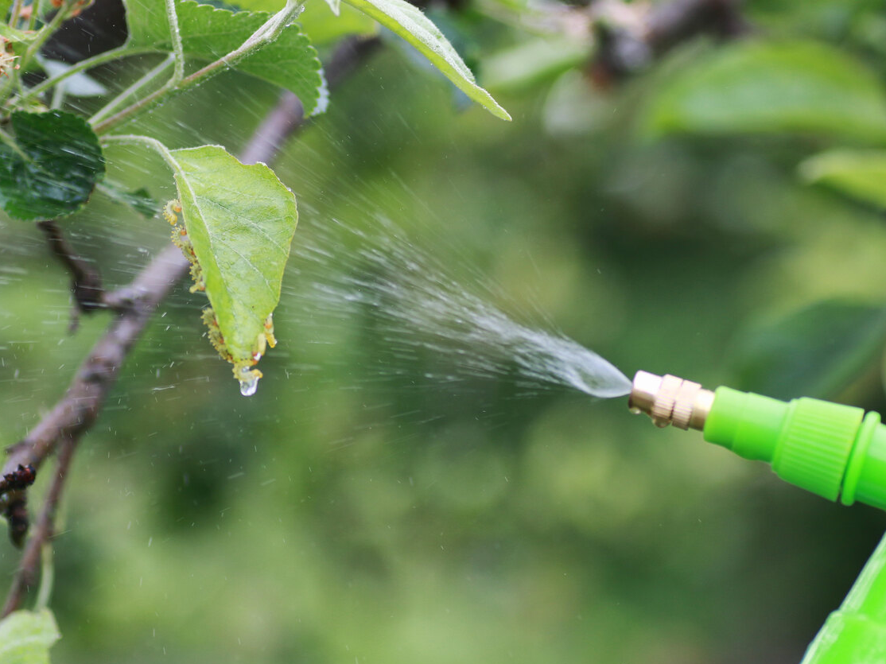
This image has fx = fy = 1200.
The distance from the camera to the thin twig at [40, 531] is 282 millimeters.
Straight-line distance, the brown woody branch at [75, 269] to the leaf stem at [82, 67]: 57 millimeters.
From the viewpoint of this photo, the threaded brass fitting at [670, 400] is 251 millimeters away.
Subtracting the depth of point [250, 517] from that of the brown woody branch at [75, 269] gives -252 millimeters.
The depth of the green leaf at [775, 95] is 437 millimeters.
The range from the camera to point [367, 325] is 501 millimeters.
